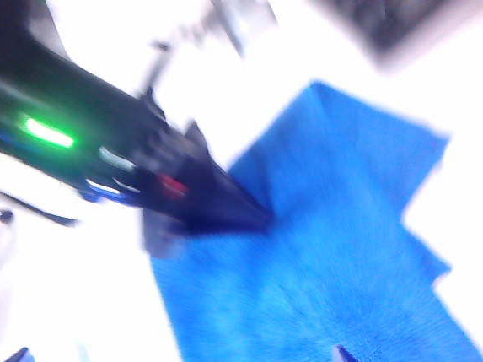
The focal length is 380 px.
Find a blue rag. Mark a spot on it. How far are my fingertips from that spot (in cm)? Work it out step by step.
Where the fingertips would meet: at (182, 350), depth ≈ 9.6 cm
Blue rag: at (260, 304), depth ≈ 23.2 cm
Ahead = object depth - fingertip depth = 23.2 - 9.6 = 13.6 cm
Right of the fingertips ≈ 3.5 cm
Down from the fingertips ≈ 2.5 cm
Distance = √(ahead² + right² + down²) = √(13.6² + 3.5² + 2.5²) = 14.3 cm
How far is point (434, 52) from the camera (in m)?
0.227
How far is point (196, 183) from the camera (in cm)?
19.8
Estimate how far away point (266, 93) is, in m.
0.280
